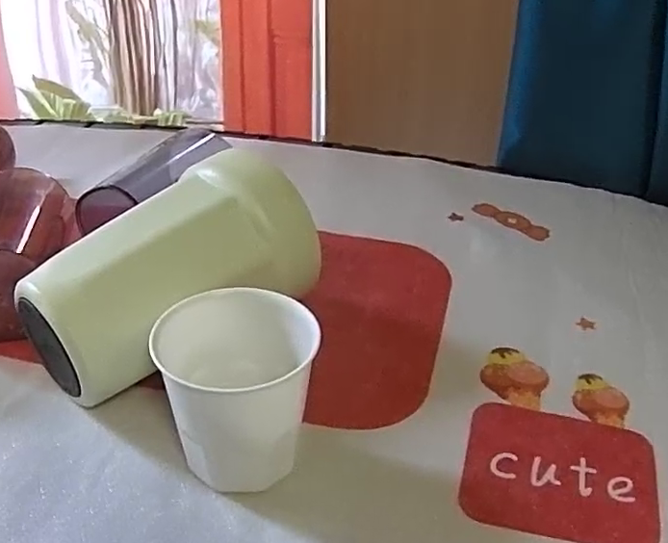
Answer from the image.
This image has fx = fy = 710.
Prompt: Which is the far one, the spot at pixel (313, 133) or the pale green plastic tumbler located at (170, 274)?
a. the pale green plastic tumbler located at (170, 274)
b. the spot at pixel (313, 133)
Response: b

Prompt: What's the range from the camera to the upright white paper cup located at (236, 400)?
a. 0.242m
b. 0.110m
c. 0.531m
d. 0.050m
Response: a

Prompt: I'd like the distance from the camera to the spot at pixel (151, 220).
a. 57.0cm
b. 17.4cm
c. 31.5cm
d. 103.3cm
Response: c

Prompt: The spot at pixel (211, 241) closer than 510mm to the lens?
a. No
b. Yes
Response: b

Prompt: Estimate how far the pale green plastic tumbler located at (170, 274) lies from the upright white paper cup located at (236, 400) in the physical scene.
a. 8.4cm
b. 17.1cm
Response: a

